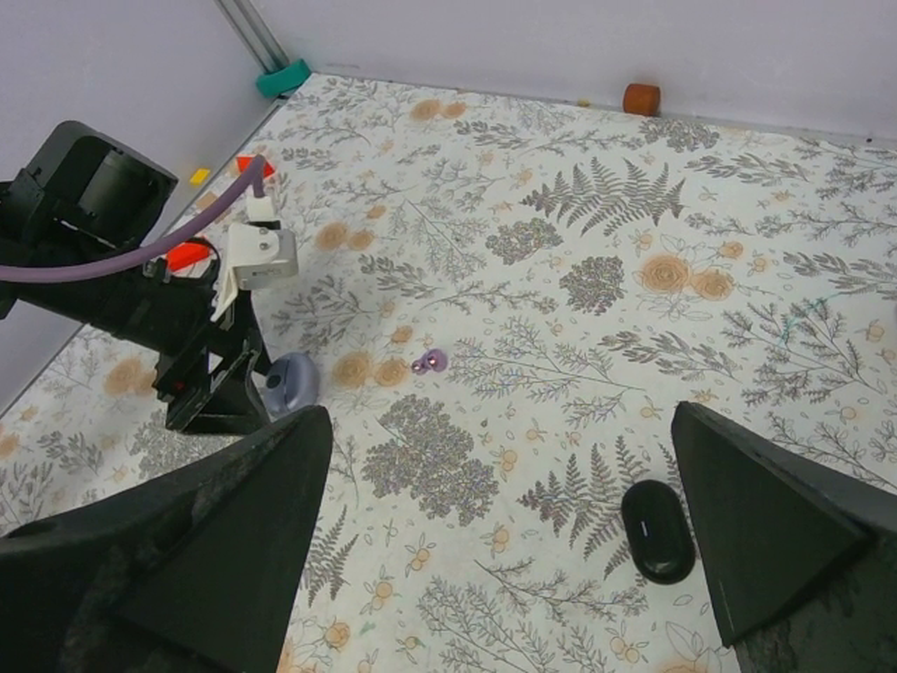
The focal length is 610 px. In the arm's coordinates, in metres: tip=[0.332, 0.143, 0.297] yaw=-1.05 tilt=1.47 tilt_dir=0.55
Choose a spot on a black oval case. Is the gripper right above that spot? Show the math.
Black oval case: pixel (653, 522)
Going straight down, the gripper lands at: (635, 617)
Error right in the image ≈ 0.020 m
Error up in the image ≈ 0.052 m
Image right, in the arm's axes = (cos(yaw), sin(yaw)) = (cos(-1.05), sin(-1.05)) = (0.498, -0.867)
Image up, in the arm's axes = (-sin(yaw), cos(yaw)) = (0.867, 0.498)
Move = error right × image right + error up × image up = 0.020 × (0.498, -0.867) + 0.052 × (0.867, 0.498) = (0.055, 0.009) m
Goal = tip + move = (0.332, 0.143) + (0.055, 0.009) = (0.387, 0.152) m
Distance to move = √(0.055² + 0.009²) = 0.056 m
Lined up (within 0.02 m)? 0.056 ≥ 0.02, so no
